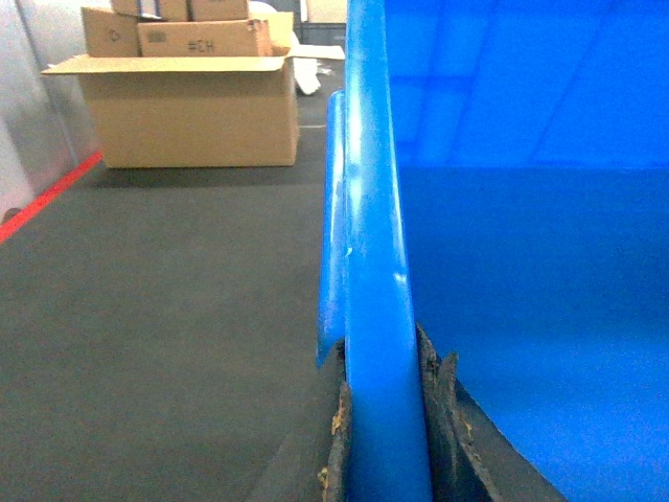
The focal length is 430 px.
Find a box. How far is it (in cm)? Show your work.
Position in the image: (210, 37)
Edge pixels: (139, 37), (270, 37)
Size in the image = 270 - 139 = 131 px
Actual size: about 28.1 cm
Depth = focal length * actual size / size in the image = 430 * 28.1 / 131 = 92.2 cm
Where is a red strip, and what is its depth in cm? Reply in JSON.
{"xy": [66, 182], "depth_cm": 97.1}
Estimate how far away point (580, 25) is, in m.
0.234
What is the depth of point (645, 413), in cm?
23.4
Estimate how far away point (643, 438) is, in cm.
22.6
